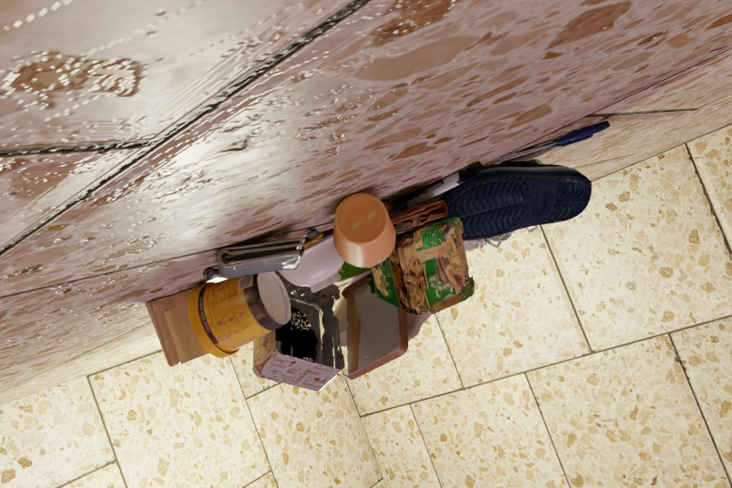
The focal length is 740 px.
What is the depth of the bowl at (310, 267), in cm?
111.4
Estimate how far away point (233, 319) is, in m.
1.062
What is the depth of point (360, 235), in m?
0.831
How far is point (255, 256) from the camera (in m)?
0.895
